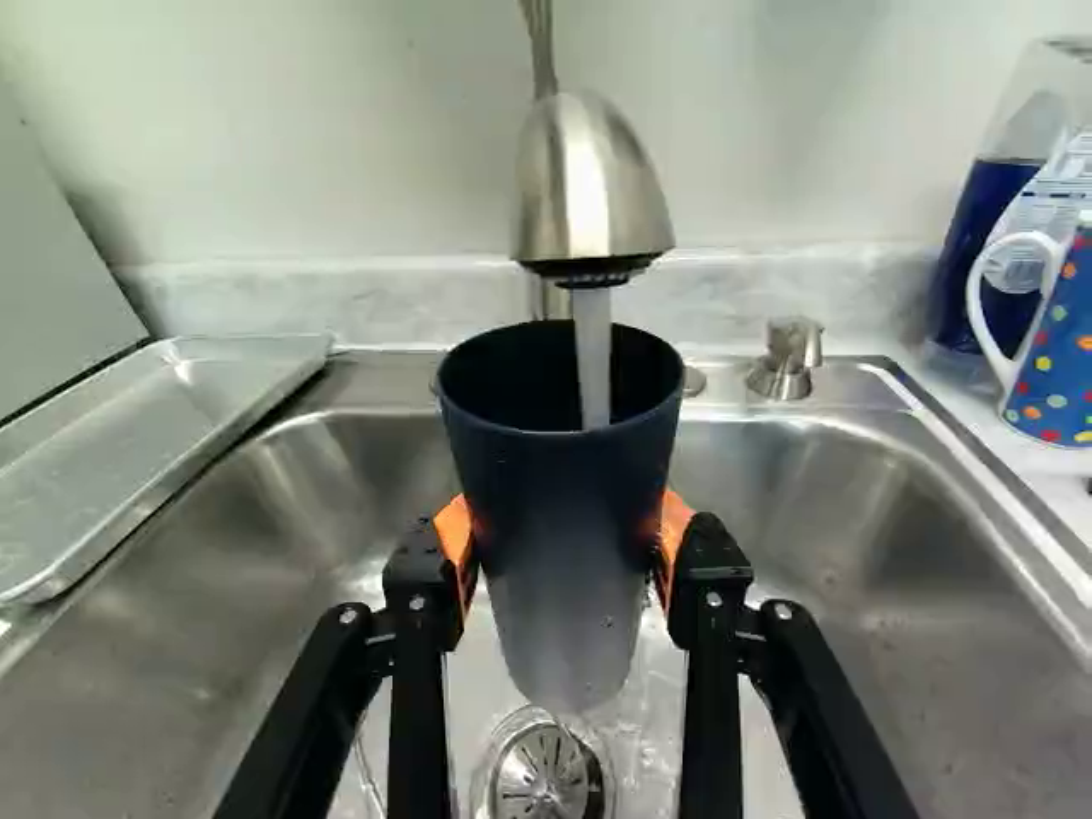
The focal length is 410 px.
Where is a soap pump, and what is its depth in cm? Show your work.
Pixel: (785, 359)
Edges: (773, 399), (804, 318)
Size in the image = √((804 − 773)² + (399 − 318)²) = 87 px
True size ≈ 6.9 cm
Depth = focal length × true size ÷ size in the image = 410 × 6.9 ÷ 87 = 32.5 cm
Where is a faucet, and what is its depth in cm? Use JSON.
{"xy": [589, 186], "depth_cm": 11.7}
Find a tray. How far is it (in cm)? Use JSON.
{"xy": [156, 442], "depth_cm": 35.8}
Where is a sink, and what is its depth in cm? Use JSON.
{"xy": [905, 596], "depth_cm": 29.4}
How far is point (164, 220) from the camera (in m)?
0.446
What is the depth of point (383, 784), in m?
0.322
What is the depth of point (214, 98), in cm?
37.1
